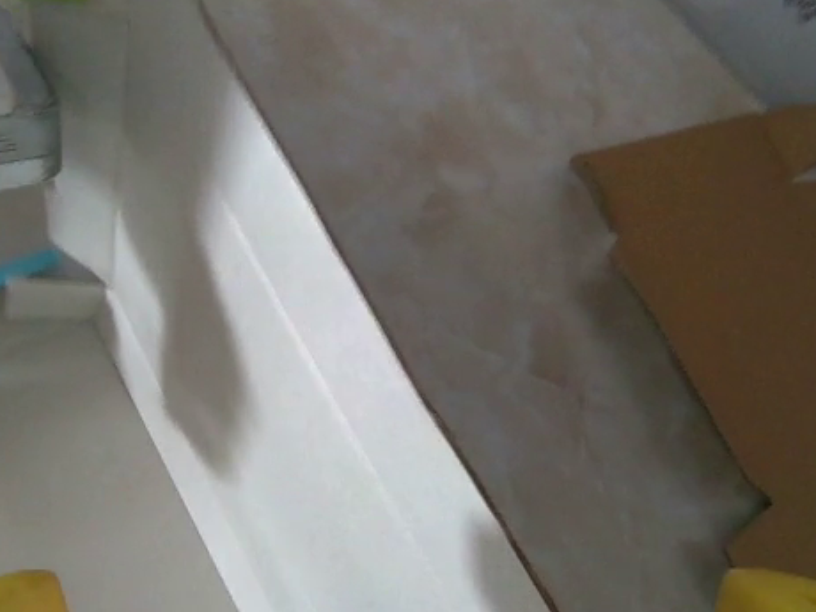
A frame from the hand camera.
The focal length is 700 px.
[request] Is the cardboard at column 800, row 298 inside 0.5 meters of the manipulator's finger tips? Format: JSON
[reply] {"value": true}
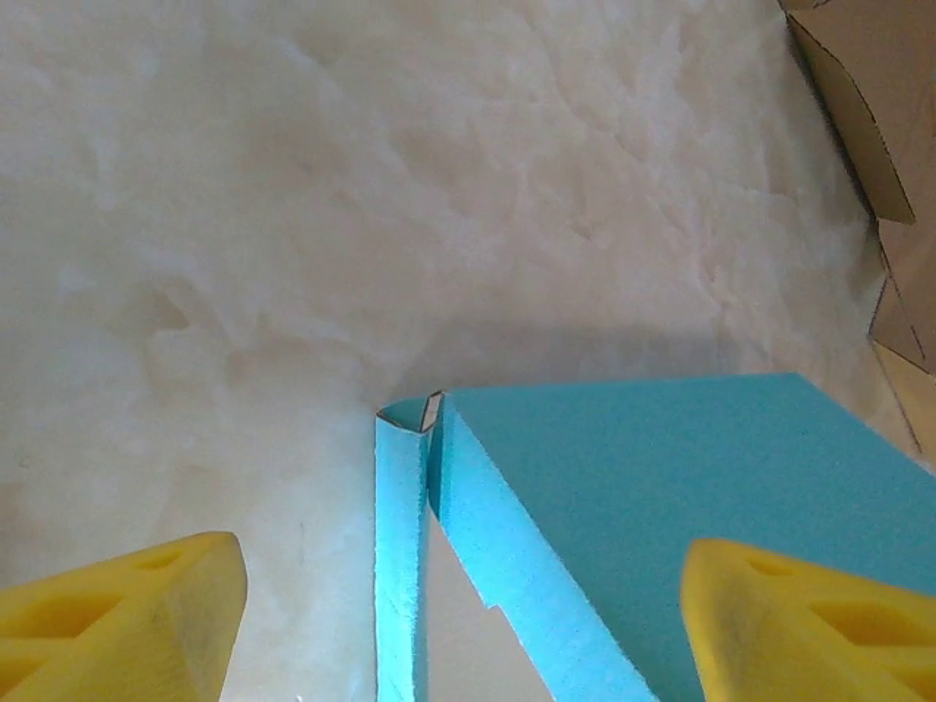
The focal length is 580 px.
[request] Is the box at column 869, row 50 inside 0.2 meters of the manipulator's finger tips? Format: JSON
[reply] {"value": false}
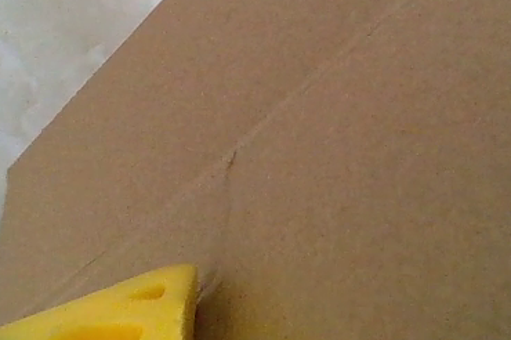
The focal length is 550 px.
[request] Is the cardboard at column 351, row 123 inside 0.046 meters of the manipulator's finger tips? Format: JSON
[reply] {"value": true}
